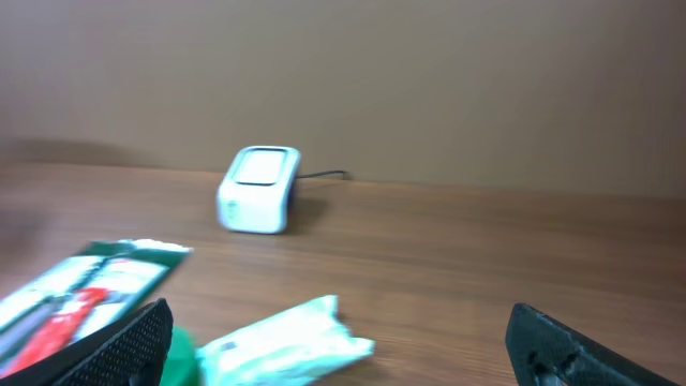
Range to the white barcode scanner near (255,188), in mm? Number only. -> 467
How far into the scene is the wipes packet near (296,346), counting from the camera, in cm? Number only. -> 27
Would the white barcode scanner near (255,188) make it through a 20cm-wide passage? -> yes
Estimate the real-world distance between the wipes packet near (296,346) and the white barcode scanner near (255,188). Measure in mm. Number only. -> 248
